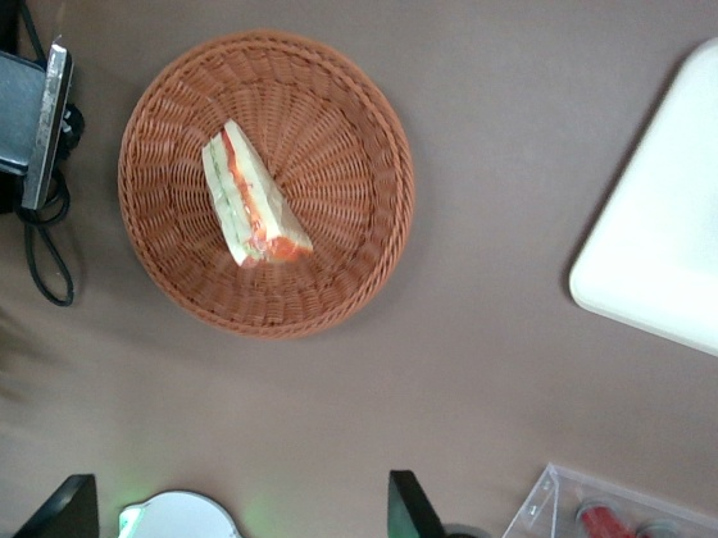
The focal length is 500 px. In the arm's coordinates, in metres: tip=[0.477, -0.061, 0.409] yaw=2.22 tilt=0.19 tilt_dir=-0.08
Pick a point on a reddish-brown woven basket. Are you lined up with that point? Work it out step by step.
Reddish-brown woven basket: pixel (326, 133)
Spot straight below the gripper: (343, 252)
Error right in the image ≈ -0.018 m
Error up in the image ≈ 0.122 m
Image right, in the arm's axes = (cos(yaw), sin(yaw)) = (cos(2.22), sin(2.22)) = (-0.605, 0.797)
Image up, in the arm's axes = (-sin(yaw), cos(yaw)) = (-0.797, -0.605)
Move = error right * image right + error up * image up = -0.018 * (-0.605, 0.797) + 0.122 * (-0.797, -0.605) = (-0.086, -0.088) m
Target = tip + move = (0.477, -0.061) + (-0.086, -0.088) = (0.391, -0.149) m
Length of the move = sqrt((-0.086)^2 + (-0.088)^2) = 0.123 m
Lined up (within 0.02 m)? 0.123 >= 0.02, so no
